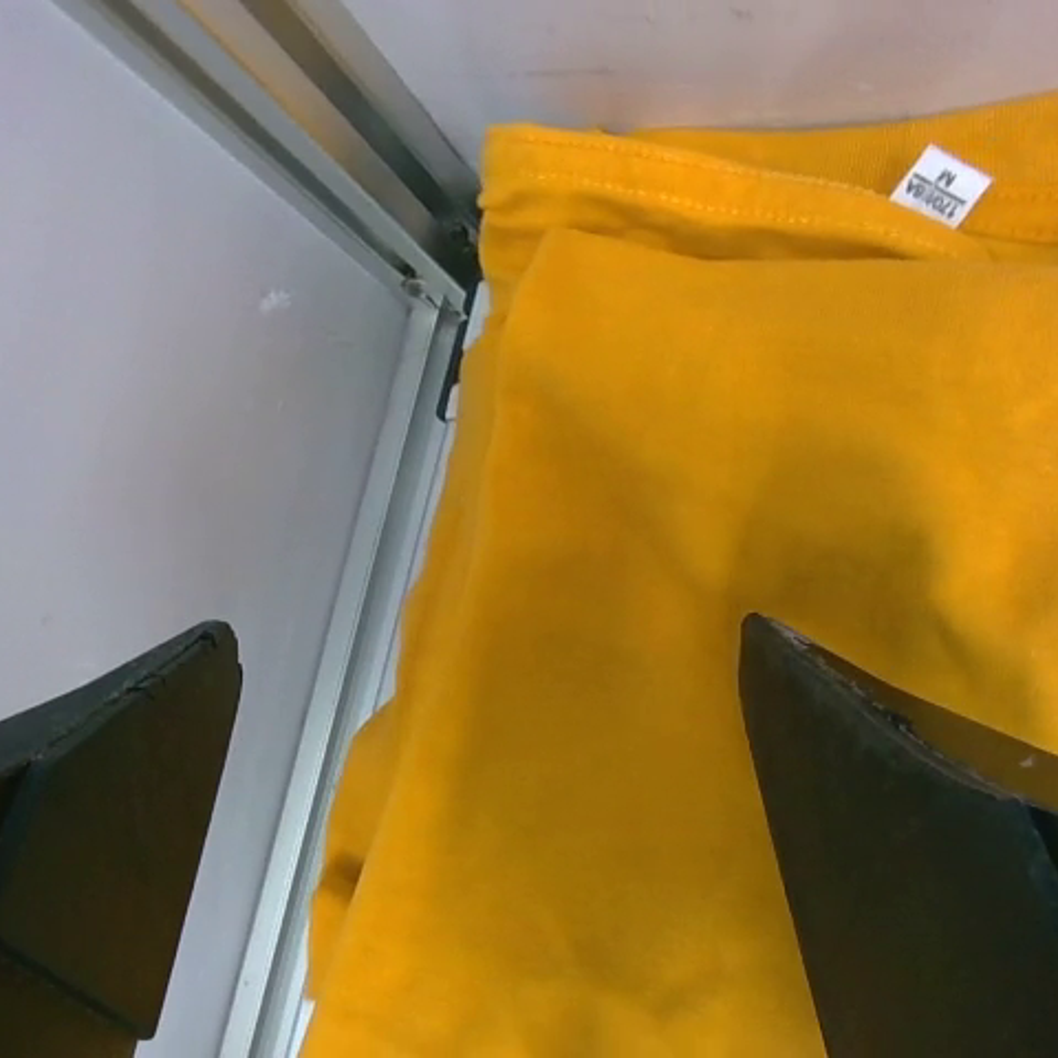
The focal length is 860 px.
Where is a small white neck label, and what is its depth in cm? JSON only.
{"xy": [940, 186], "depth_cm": 17.1}
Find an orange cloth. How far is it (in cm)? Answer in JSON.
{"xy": [799, 402], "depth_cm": 16.5}
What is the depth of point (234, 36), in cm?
17.3
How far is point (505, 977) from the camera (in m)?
0.161
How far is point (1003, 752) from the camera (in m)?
0.087
